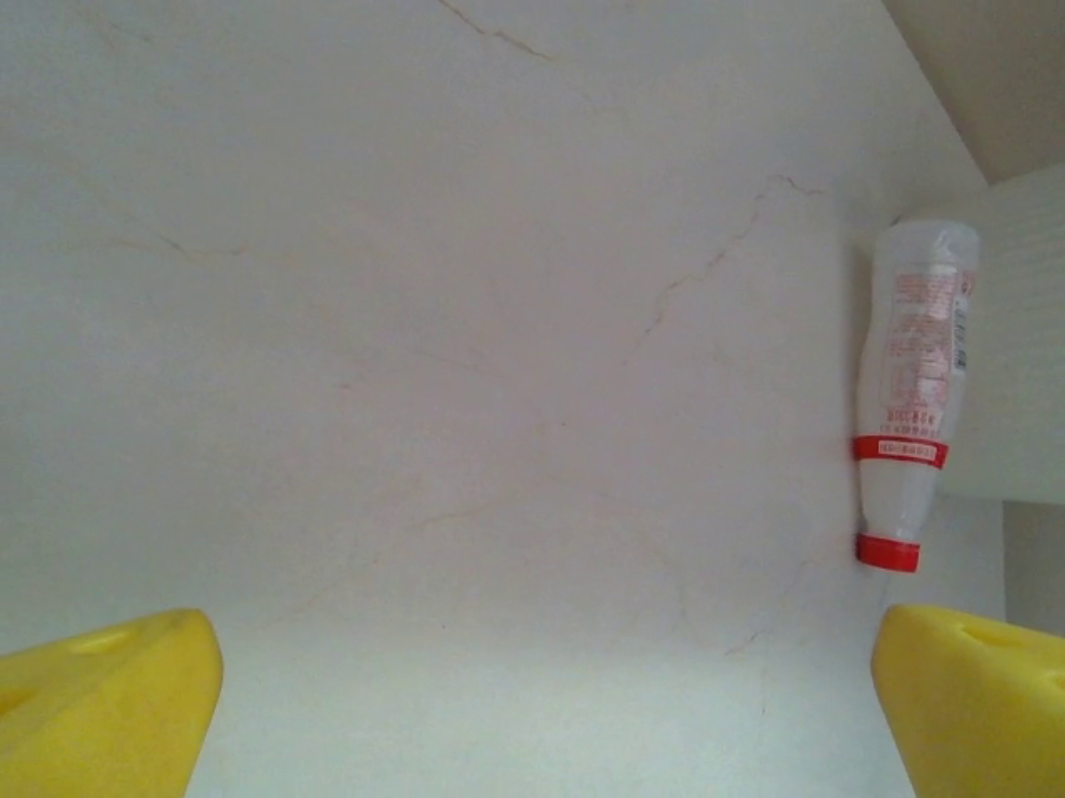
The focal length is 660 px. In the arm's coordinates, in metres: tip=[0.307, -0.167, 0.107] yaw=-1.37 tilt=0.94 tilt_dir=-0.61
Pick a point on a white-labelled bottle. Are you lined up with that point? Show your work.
White-labelled bottle: pixel (916, 358)
Going straight down, the gripper lands at: (280, 584)
Error right in the image ~ 0.331 m
Error up in the image ~ 0.091 m
Image right, in the arm's axes = (cos(yaw), sin(yaw)) = (cos(-1.37), sin(-1.37)) = (0.199, -0.980)
Image up, in the arm's axes = (-sin(yaw), cos(yaw)) = (0.980, 0.199)
Move = error right * image right + error up * image up = 0.331 * (0.199, -0.980) + 0.091 * (0.980, 0.199) = (0.155, -0.306) m
New position = tip + move = (0.307, -0.167) + (0.155, -0.306) = (0.462, -0.473) m
Length of the move = sqrt(0.155**2 + (-0.306)**2) = 0.343 m
Lined up (within 0.02 m)? 0.343 >= 0.02, so no
